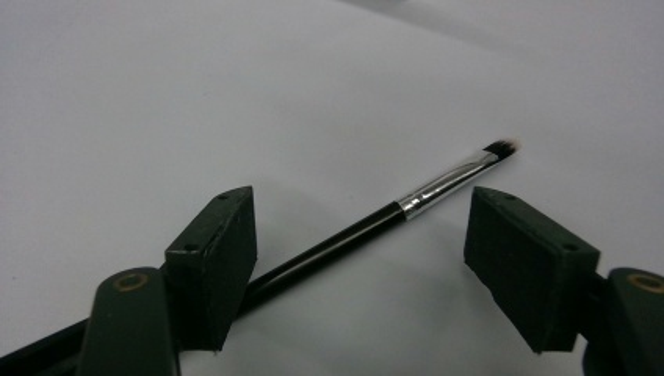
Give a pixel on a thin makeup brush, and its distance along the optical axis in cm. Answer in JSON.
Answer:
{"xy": [392, 213], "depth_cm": 11.2}

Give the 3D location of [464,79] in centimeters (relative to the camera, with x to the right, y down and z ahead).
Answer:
(5.5, -4.5, 14.0)

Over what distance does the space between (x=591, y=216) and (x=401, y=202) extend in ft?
0.215

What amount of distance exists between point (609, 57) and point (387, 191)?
0.122 metres

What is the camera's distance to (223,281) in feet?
0.233

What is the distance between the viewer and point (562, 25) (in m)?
0.155

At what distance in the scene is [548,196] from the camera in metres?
0.118

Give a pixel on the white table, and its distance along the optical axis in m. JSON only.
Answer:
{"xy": [157, 94], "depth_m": 0.133}

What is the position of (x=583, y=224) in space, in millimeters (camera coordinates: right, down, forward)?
(85, 12, 114)

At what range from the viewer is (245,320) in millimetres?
99

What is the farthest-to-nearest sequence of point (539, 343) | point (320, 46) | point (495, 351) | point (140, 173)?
point (320, 46)
point (140, 173)
point (495, 351)
point (539, 343)

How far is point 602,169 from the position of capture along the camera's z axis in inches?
4.85

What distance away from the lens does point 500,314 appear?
3.98 inches

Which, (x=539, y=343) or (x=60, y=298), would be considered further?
(x=60, y=298)

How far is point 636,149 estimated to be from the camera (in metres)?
0.127

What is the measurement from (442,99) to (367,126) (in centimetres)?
3.4

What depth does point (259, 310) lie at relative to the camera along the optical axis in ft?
0.327

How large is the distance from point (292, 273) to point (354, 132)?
0.186 feet

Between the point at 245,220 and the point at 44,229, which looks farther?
the point at 44,229
